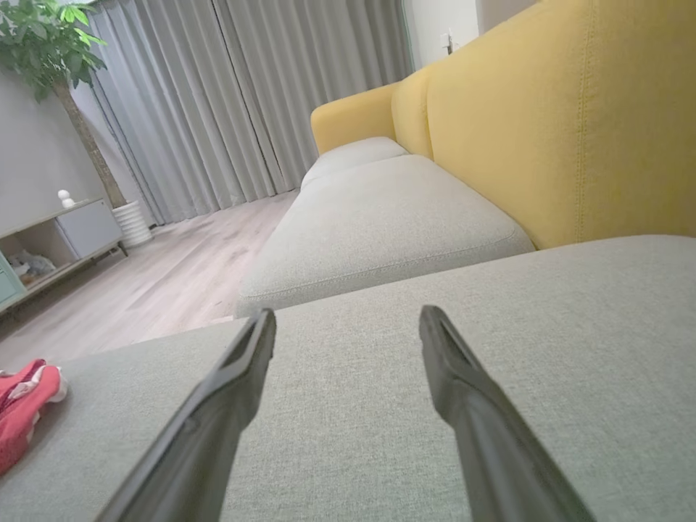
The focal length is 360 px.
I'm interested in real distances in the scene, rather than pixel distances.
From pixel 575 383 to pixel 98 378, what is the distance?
0.484 meters

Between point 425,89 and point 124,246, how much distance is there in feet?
8.928

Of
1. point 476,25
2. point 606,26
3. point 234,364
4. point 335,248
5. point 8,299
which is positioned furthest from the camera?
point 8,299

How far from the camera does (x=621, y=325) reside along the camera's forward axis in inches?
10.96

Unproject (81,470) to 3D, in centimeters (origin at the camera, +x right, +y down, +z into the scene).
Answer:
(-21.5, 16.8, 26.5)

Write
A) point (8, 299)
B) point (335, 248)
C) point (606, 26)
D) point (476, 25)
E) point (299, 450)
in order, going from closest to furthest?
point (299, 450) → point (606, 26) → point (335, 248) → point (476, 25) → point (8, 299)

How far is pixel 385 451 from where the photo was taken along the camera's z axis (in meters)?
0.219

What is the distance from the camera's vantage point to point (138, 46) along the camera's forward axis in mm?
3298

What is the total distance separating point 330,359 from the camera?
1.039 ft

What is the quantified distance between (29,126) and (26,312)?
1.450m

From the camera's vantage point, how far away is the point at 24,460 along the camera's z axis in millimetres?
293

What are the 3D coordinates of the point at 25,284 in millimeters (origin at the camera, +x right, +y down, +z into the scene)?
(-1955, 139, 2078)

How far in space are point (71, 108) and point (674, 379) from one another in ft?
12.334

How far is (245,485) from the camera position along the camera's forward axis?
219mm

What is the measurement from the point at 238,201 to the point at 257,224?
1211mm

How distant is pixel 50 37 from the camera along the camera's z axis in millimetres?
2534

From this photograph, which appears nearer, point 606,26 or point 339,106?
point 606,26

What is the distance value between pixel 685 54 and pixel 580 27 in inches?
5.04

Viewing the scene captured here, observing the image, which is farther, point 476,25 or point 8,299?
point 8,299

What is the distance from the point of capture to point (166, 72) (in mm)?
3371

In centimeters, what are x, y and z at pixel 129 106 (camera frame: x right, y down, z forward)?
(-210.1, -148.0, 347.1)

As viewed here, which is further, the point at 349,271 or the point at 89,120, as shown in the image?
the point at 89,120

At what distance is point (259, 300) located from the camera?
630 millimetres
